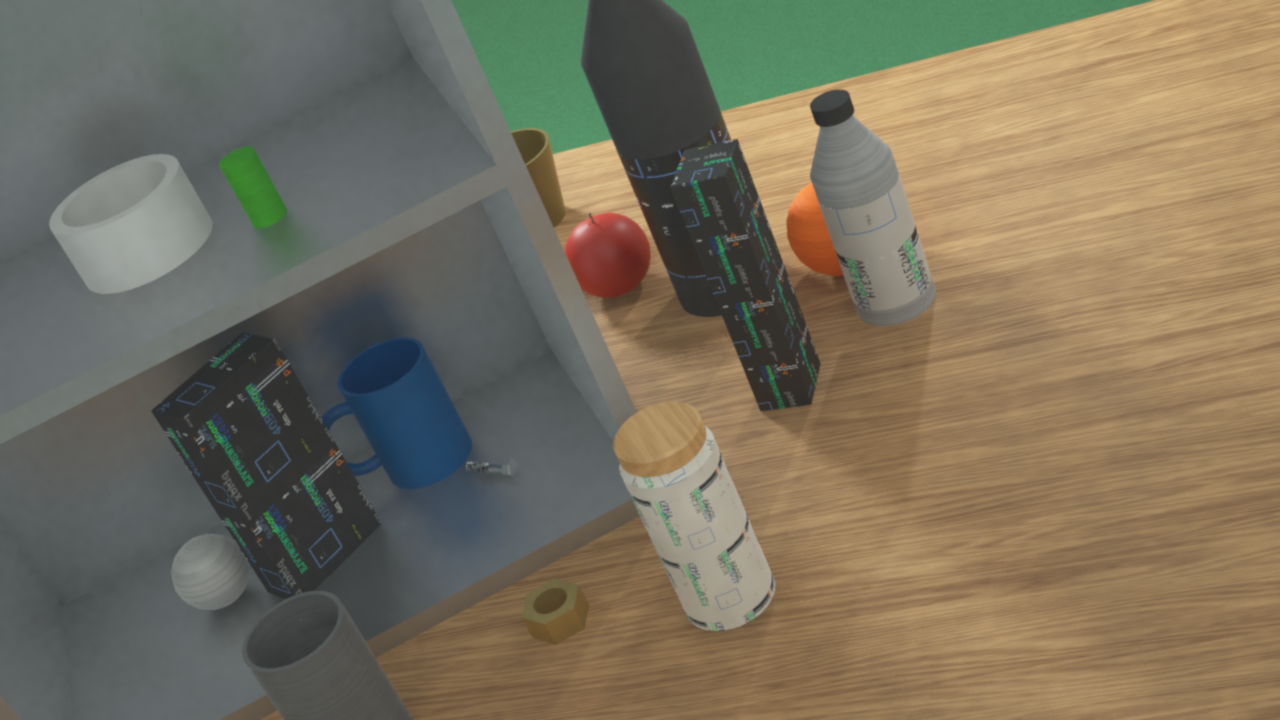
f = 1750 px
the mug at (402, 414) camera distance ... 132 centimeters
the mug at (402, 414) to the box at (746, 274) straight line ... 29 centimeters
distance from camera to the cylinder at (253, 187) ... 114 centimeters
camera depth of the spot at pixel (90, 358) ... 109 centimeters
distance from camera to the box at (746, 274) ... 123 centimeters
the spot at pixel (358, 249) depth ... 110 centimeters
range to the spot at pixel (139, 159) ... 119 centimeters
